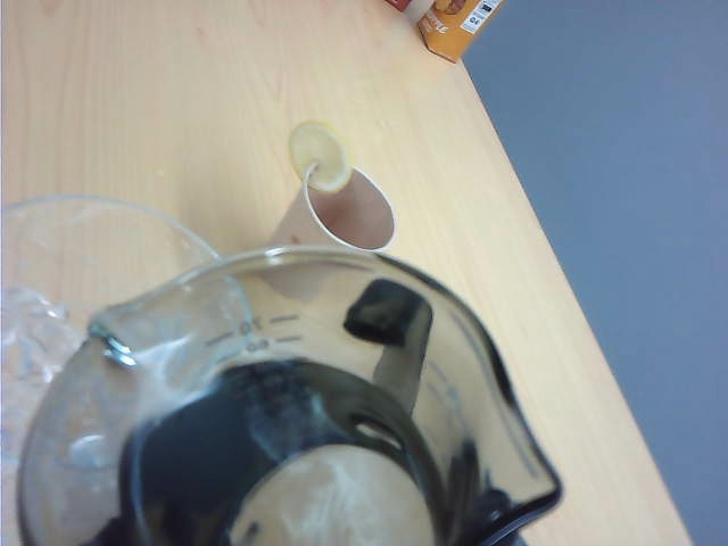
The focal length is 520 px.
Prompt: Give an estimate of the distance between point <646, 233> and point <402, 24>. In mm, please.
Response: 474 mm

Prompt: Give an estimate of the distance between point <487, 192> and point <118, 195>. In mm, please.
Response: 454 mm

Prompt: Give an estimate of the distance between point <470, 232> and point <562, 43>. In mm, please.
Response: 319 mm

Prompt: How much more remote from the camera is point <562, 43> than point <118, 195> (mm)?
Response: 344 mm

